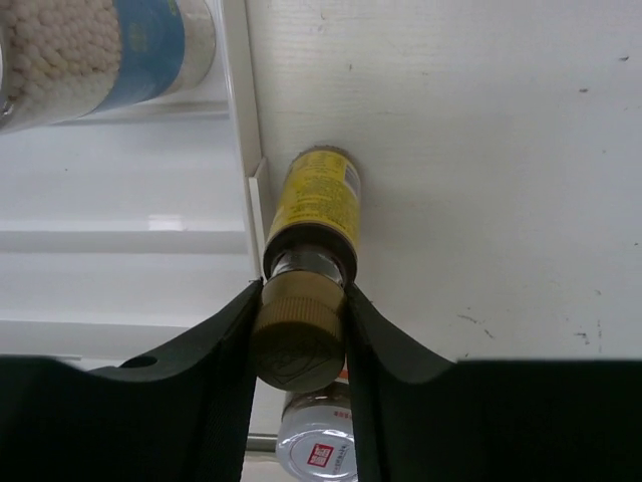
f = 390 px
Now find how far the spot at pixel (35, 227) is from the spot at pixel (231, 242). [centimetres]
14.0 cm
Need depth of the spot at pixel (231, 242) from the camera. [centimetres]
26.4 cm
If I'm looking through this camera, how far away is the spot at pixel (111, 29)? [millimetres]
120 mm
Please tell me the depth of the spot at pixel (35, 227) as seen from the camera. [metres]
0.272 m
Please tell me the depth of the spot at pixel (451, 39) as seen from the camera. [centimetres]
20.4 cm
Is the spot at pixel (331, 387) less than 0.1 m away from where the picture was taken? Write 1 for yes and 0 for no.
0
